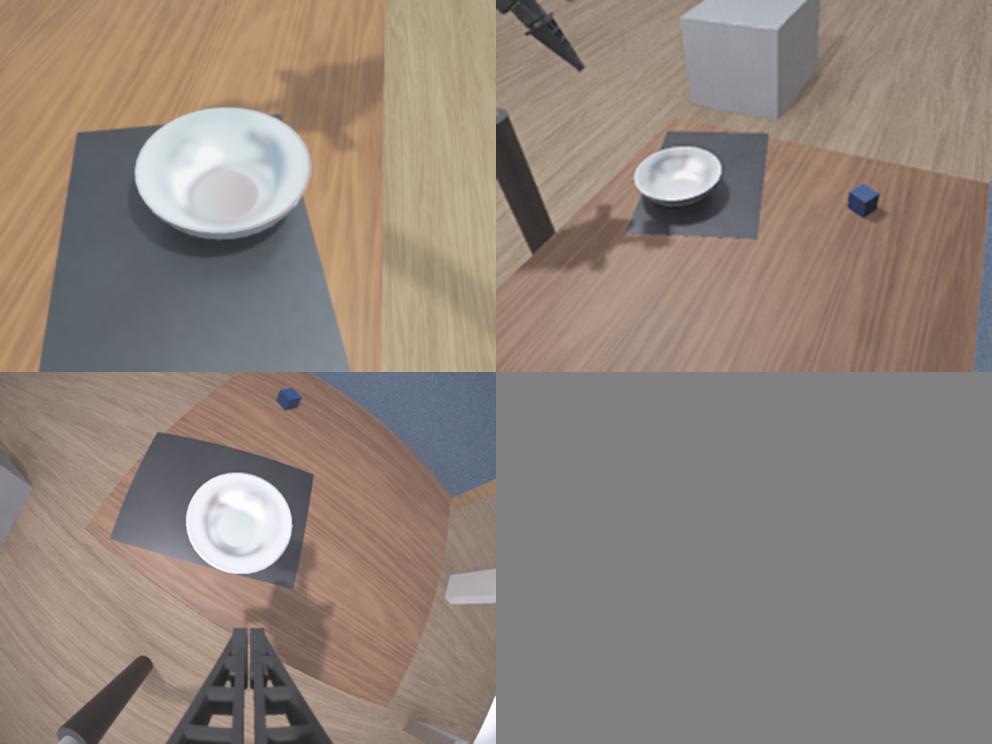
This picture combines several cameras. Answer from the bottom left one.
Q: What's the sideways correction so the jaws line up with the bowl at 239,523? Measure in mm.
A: About 17 mm to the left, I think.
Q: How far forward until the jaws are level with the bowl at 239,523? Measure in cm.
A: Estimated 30 cm.
